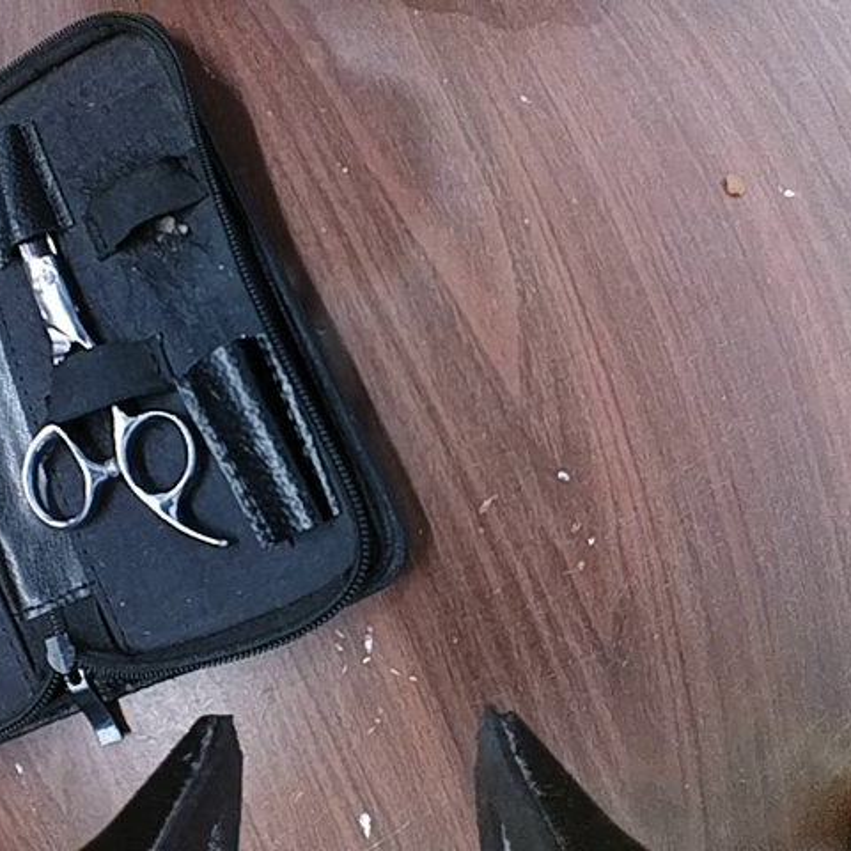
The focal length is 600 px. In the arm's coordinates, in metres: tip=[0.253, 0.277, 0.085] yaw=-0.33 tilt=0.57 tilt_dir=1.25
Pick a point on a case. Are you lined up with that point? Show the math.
Case: at (78, 169)
Where the gripper would land: (359, 650)
Error right in the picture ≈ -0.091 m
Error up in the picture ≈ 0.152 m
Picture right, in the arm's axes = (cos(yaw), sin(yaw)) = (cos(-0.33), sin(-0.33)) = (0.946, -0.324)
Picture up, in the arm's axes = (-sin(yaw), cos(yaw)) = (0.324, 0.946)
Move = error right · picture right + error up · picture up = -0.091 · (0.946, -0.324) + 0.152 · (0.324, 0.946) = (-0.037, 0.173) m
Target = tip + move = (0.253, 0.277) + (-0.037, 0.173) = (0.216, 0.450) m
Distance to move = √((-0.037)² + 0.173²) = 0.177 m
Lined up (within 0.02 m)? 0.177 ≥ 0.02, so no
